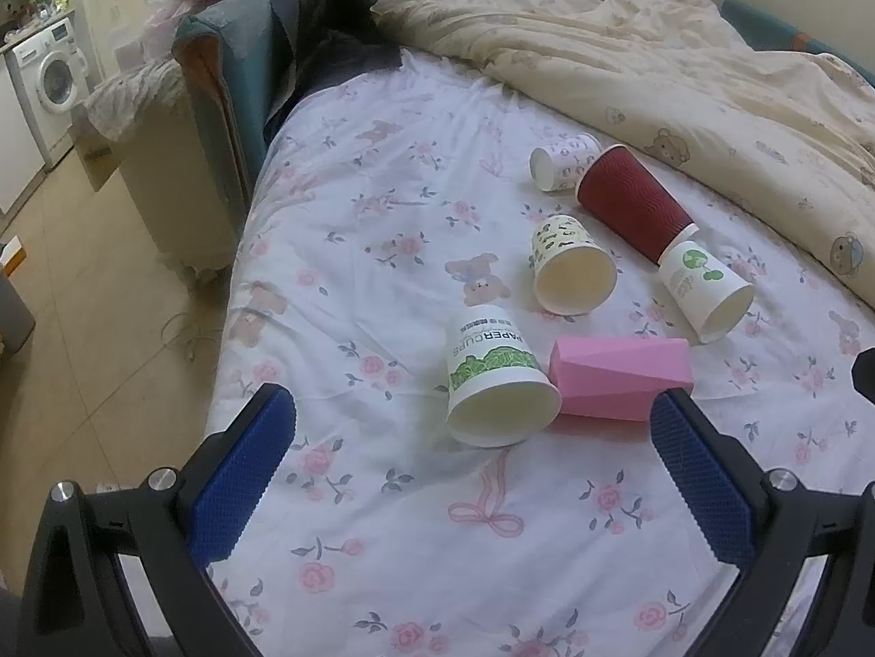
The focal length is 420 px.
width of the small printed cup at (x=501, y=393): 5.8 centimeters
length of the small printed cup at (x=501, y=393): 9.3 centimeters
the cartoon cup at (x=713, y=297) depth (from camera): 30.9 centimeters
